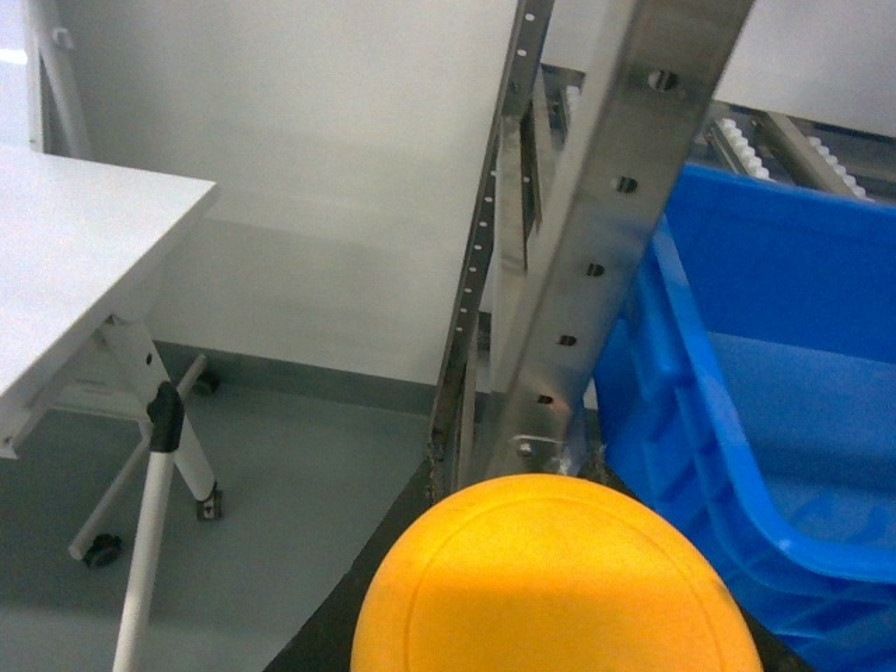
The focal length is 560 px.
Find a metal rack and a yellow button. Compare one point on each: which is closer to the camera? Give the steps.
Metal rack: at (588, 237), depth ~ 29.7 cm
Yellow button: at (555, 581), depth ~ 6.9 cm
Depths: 6.9 < 29.7
Closer to the camera: yellow button
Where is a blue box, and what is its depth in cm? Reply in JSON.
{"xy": [765, 378], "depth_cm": 51.3}
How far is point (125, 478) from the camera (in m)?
1.084
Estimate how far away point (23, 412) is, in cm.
48.4
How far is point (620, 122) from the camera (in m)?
0.258
